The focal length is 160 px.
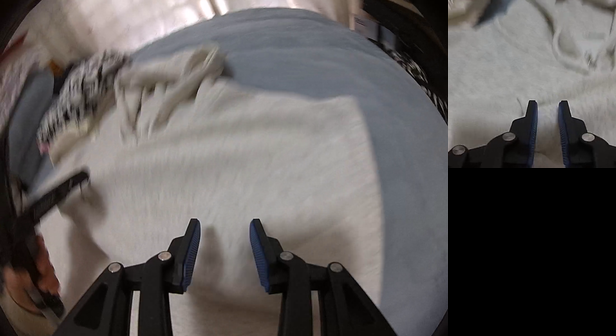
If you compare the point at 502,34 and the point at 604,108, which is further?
the point at 502,34

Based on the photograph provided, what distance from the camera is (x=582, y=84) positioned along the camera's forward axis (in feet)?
0.555

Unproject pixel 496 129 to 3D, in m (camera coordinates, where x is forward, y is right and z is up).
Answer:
(0.145, -0.033, -0.042)

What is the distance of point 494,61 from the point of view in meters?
0.181

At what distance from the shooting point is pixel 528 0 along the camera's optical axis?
21.1 centimetres

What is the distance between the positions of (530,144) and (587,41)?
171 mm

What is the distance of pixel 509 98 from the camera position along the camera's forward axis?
16.2 centimetres

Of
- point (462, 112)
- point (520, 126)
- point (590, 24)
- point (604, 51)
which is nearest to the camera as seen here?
point (520, 126)

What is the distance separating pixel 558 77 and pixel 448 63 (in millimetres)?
131

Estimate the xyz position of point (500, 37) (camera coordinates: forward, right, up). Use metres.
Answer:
(0.191, -0.038, 0.055)

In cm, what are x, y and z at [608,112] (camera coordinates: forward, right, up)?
(15.4, 7.8, -3.2)

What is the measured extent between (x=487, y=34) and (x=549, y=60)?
8.5 cm

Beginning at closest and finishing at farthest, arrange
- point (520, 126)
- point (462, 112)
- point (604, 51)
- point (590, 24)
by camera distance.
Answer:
1. point (520, 126)
2. point (462, 112)
3. point (604, 51)
4. point (590, 24)

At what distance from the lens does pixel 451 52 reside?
0.185 metres

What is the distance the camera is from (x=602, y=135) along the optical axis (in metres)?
0.144

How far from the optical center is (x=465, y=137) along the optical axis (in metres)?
0.141

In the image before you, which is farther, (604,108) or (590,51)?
(590,51)

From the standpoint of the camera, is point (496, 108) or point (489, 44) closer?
point (496, 108)

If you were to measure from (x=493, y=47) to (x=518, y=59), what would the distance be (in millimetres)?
35

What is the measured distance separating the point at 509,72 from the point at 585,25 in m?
0.137

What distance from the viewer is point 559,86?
168mm

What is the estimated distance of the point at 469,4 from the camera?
0.657ft

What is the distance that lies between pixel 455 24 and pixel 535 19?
11.1 centimetres
